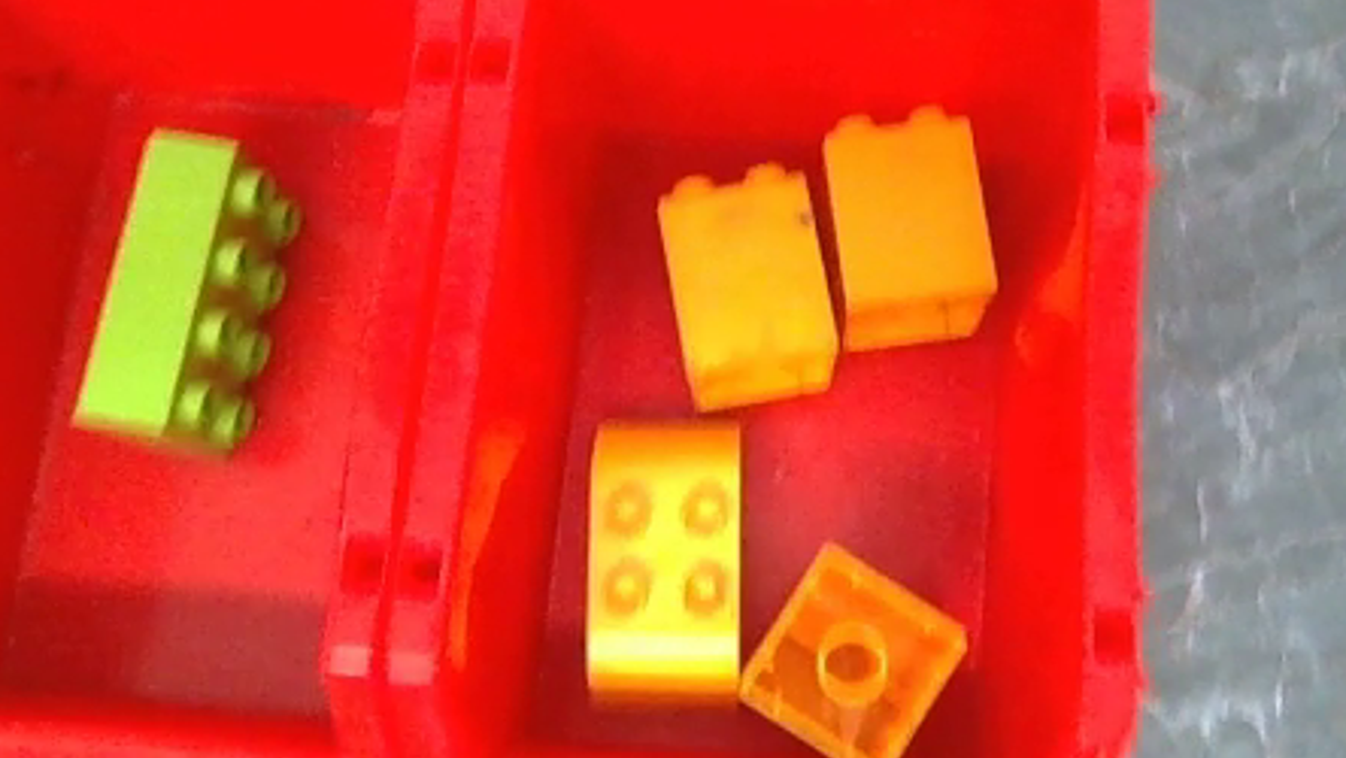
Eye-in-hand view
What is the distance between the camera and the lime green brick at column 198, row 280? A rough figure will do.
25 cm
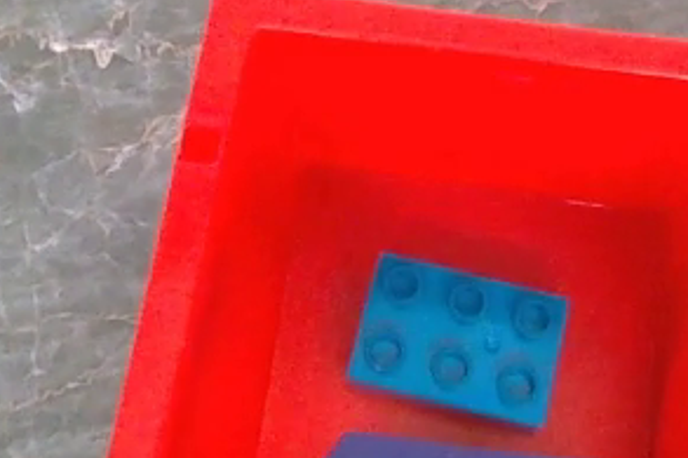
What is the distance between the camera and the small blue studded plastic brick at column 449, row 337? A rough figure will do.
22 cm
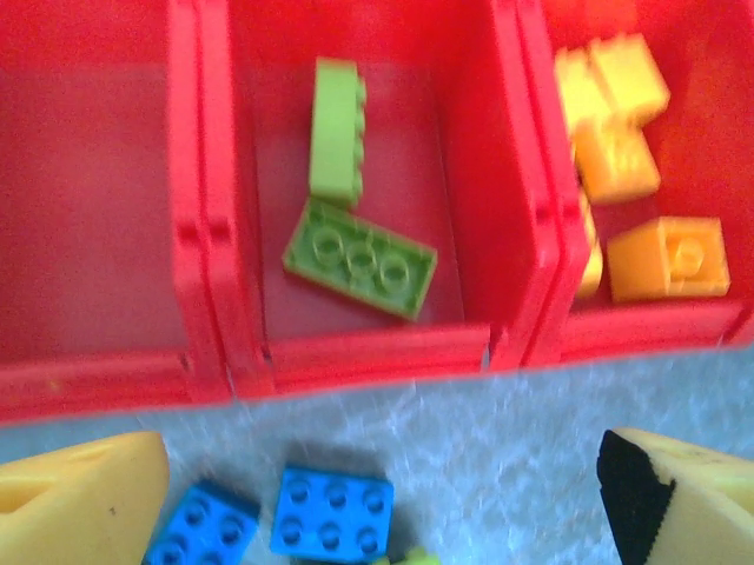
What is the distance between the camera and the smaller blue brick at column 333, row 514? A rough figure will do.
19 cm
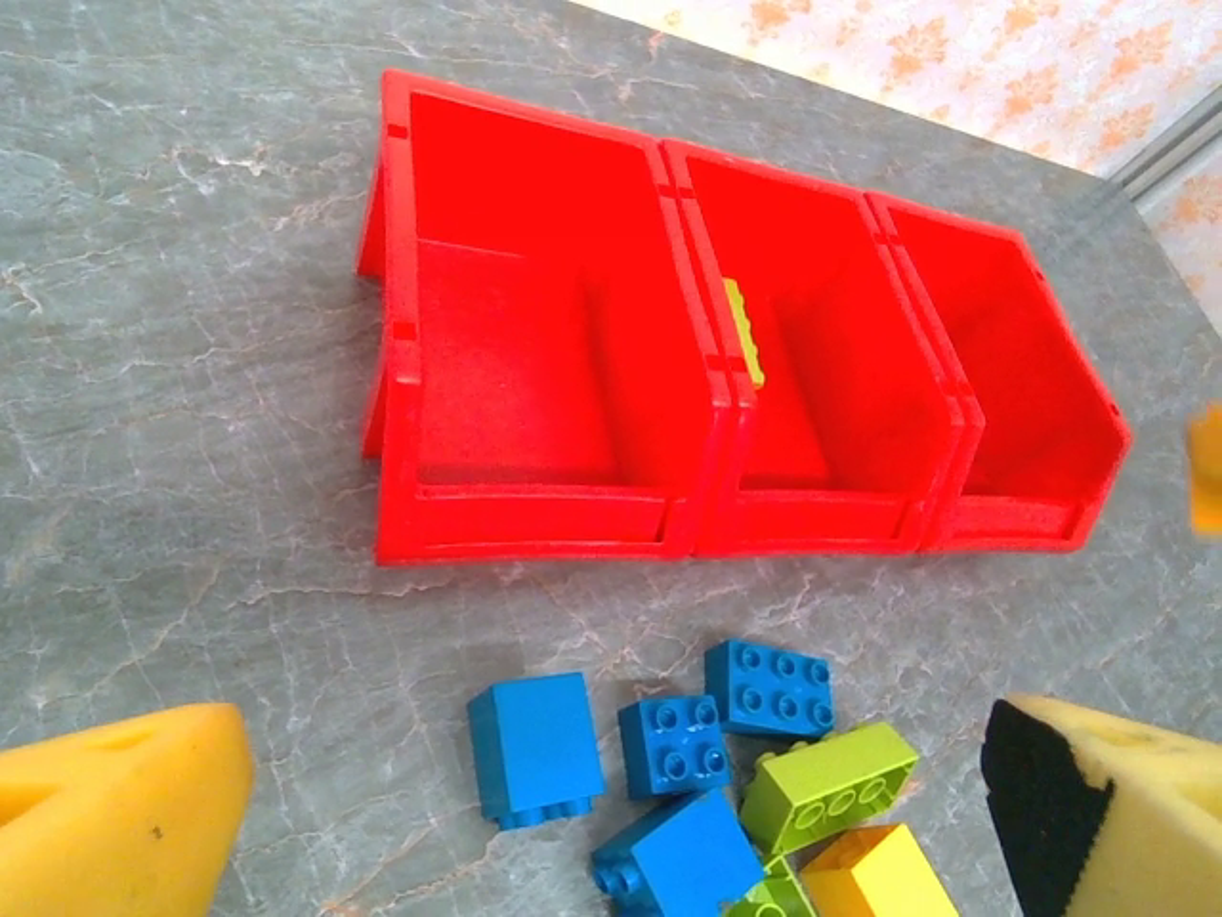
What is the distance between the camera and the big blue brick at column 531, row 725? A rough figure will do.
24 cm
